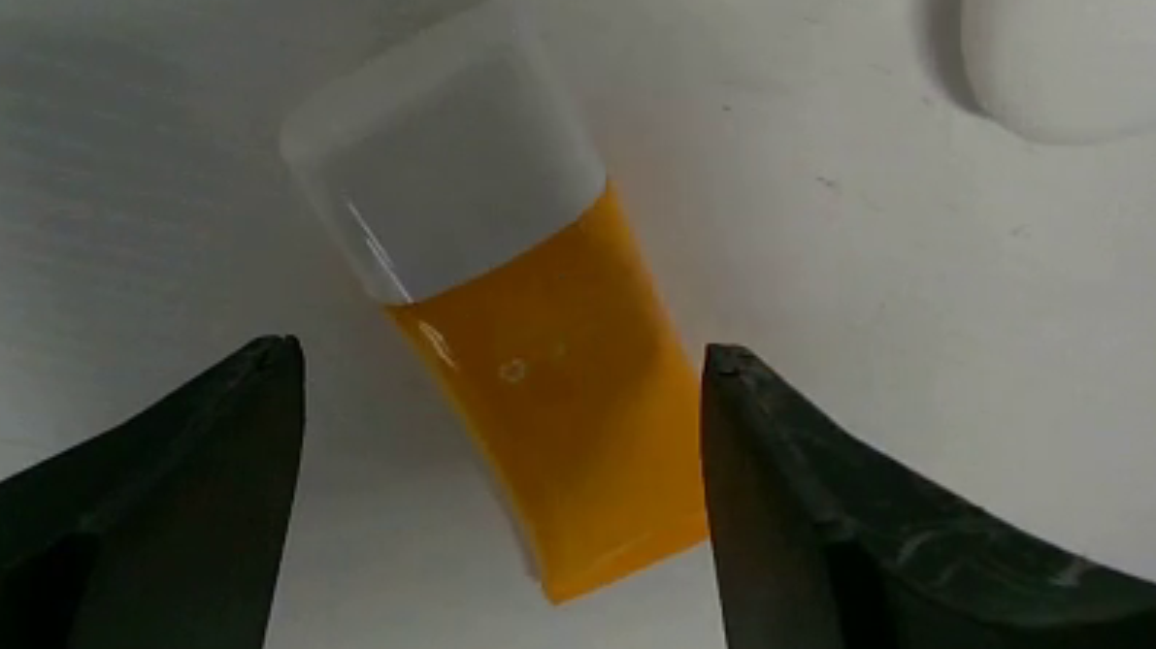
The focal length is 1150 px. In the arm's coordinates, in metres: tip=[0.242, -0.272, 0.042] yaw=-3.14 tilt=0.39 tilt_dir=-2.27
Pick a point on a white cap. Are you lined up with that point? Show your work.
White cap: at (446, 155)
Going straight down, the gripper lands at: (474, 302)
Gap right in the image ≈ -0.002 m
Gap up in the image ≈ 0.021 m
Image right, in the arm's axes = (cos(yaw), sin(yaw)) = (cos(-3.14), sin(-3.14)) = (-1.000, -0.002)
Image up, in the arm's axes = (-sin(yaw), cos(yaw)) = (0.002, -1.000)
Move = gap right · image right + gap up · image up = -0.002 · (-1.000, -0.002) + 0.021 · (0.002, -1.000) = (0.002, -0.021) m
Goal = tip + move = (0.242, -0.272) + (0.002, -0.021) = (0.244, -0.293) m
Distance to move = √(0.002² + (-0.021)²) = 0.021 m
Lined up (within 0.02 m)? 0.021 ≥ 0.02, so no
